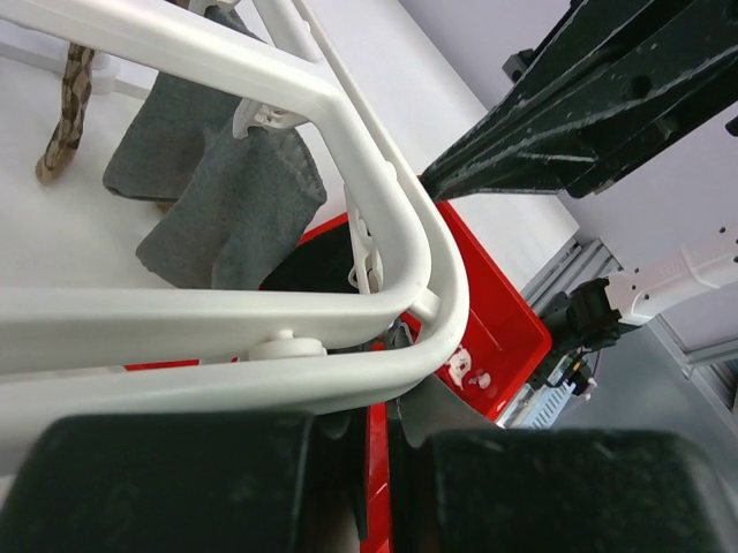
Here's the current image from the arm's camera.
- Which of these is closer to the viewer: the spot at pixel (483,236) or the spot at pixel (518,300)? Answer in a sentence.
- Between the spot at pixel (518,300) and the spot at pixel (483,236), the nearer to the camera turns out to be the spot at pixel (518,300).
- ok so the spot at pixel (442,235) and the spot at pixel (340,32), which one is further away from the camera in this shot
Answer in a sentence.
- In terms of distance to the camera, between the spot at pixel (442,235) and the spot at pixel (340,32) the larger belongs to the spot at pixel (340,32).
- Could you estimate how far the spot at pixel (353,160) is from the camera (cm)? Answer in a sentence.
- The z-distance from the camera to the spot at pixel (353,160) is 12.4 centimetres.
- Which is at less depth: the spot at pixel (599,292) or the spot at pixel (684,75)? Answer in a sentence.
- Of the spot at pixel (599,292) and the spot at pixel (684,75), the lower depth value goes to the spot at pixel (684,75).
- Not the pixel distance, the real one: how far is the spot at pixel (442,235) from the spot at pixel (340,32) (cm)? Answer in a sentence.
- The straight-line distance between the spot at pixel (442,235) and the spot at pixel (340,32) is 79.4 centimetres.
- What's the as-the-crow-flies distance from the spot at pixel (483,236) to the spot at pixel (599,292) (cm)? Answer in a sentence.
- The distance of the spot at pixel (483,236) from the spot at pixel (599,292) is about 21.0 centimetres.
